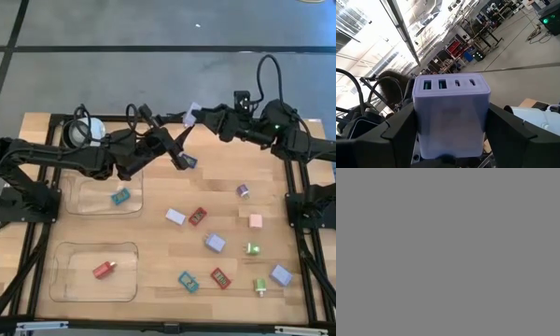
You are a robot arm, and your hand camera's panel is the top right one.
**Depth-wise, the lavender charger block at 450,112 or the point at 339,41: which comes first?**
The lavender charger block at 450,112.

**Tell me how far into the scene the point at 540,89 sits, measured from the camera. [centimetres]**
About 228 cm.

**Which is closer to the camera if you compare the point at 529,41 and the point at 519,20?**
The point at 529,41.

